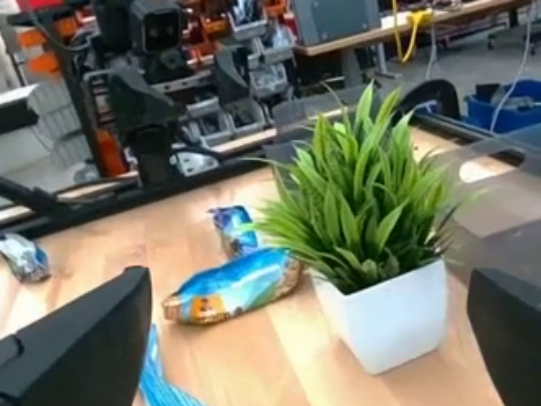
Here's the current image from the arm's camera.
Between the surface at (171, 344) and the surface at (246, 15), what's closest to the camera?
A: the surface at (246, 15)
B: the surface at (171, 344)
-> B
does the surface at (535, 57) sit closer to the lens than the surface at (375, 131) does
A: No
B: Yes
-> A
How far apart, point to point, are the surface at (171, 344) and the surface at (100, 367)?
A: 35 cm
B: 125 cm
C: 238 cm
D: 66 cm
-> A
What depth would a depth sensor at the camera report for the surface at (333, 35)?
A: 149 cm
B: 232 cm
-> B
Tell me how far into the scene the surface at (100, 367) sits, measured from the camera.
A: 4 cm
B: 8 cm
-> B
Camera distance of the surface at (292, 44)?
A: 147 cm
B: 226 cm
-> B
